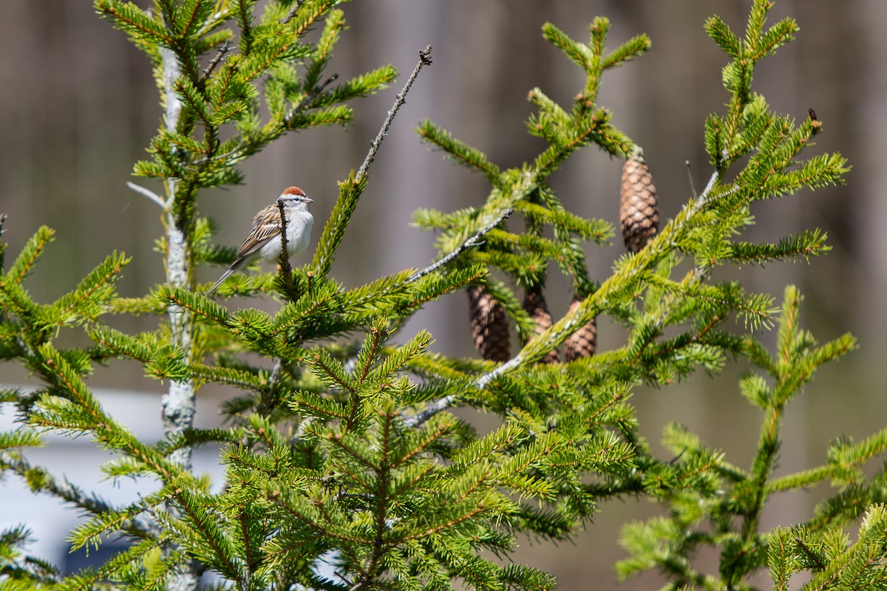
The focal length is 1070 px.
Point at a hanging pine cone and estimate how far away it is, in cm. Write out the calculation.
Position in the image: (638, 203)
Edge pixels: (637, 149), (639, 250)
Apparent size = √((639 − 637)² + (250 − 149)²) = 101 px
Physical size ≈ 10.5 cm
Depth = focal length × physical size / apparent size = 1070 × 10.5 / 101 = 111.2 cm
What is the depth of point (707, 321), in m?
1.038
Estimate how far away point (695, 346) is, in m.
1.056
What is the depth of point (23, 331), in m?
0.918
